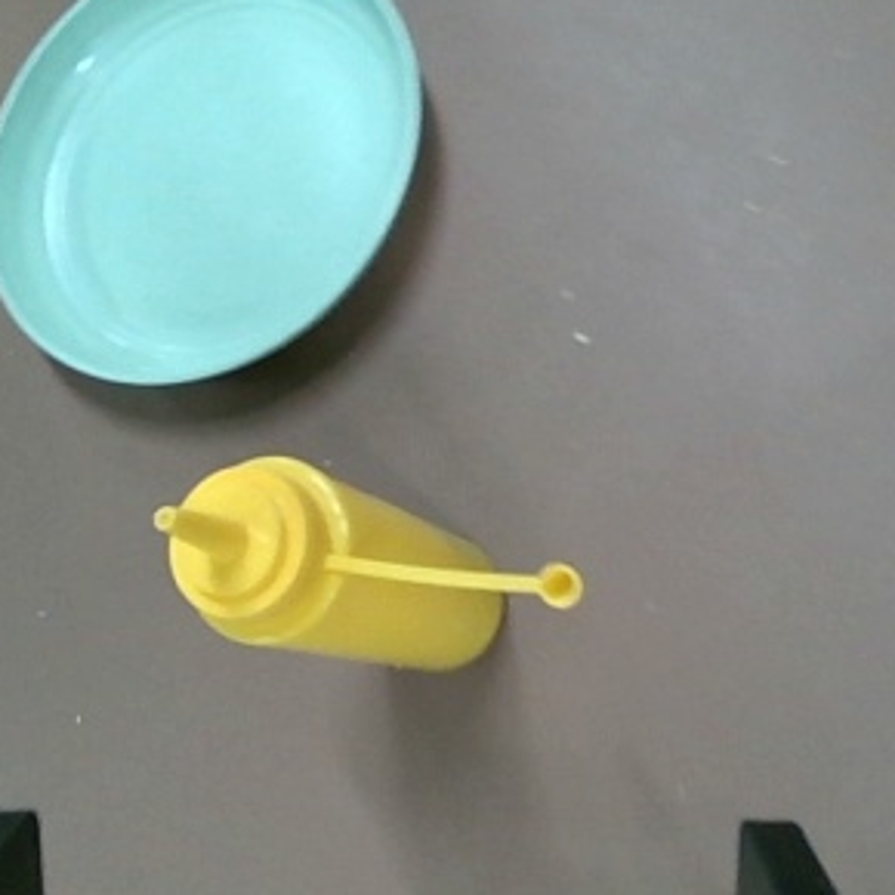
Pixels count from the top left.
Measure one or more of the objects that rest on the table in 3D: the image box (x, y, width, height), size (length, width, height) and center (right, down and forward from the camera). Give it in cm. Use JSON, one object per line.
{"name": "yellow squeeze bottle", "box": [154, 457, 429, 213], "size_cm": [8.8, 4.4, 16.4], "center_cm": [0.0, 4.6, 34.1]}

